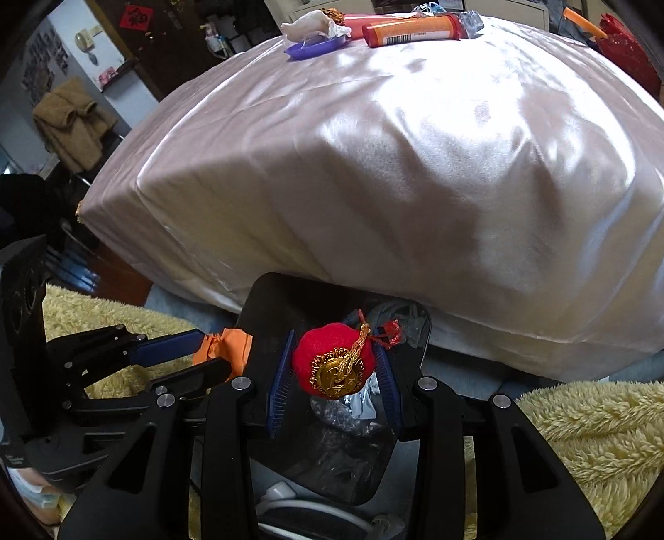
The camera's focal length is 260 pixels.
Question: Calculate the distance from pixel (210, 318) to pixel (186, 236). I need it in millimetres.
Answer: Approximately 374 mm.

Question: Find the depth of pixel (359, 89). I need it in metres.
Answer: I'd estimate 0.121 m.

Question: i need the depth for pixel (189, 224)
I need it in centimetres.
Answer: Approximately 20.9 cm.

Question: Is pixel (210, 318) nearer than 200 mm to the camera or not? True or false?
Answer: false

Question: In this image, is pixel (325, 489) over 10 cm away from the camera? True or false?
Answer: true

